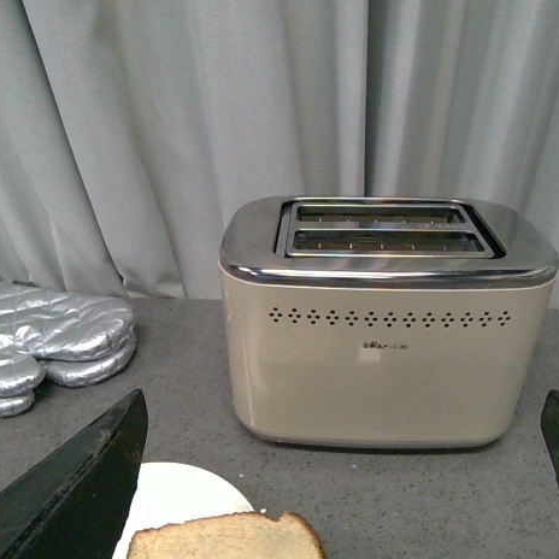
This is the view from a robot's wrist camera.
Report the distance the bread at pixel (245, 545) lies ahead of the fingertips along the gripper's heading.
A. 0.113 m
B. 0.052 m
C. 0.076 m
A

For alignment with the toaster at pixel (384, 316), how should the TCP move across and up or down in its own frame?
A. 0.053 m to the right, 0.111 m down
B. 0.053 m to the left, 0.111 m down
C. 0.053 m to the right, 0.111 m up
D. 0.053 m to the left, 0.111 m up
A

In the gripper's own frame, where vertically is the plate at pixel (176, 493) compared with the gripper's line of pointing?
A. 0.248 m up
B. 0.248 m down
B

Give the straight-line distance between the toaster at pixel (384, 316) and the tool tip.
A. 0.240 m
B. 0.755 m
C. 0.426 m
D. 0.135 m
A

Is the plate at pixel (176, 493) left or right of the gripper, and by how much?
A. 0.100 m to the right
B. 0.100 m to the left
B

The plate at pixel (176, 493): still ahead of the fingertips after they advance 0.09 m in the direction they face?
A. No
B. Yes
B

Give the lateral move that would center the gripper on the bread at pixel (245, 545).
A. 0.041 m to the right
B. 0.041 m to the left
B

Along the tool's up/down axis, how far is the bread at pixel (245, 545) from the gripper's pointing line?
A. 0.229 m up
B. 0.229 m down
B

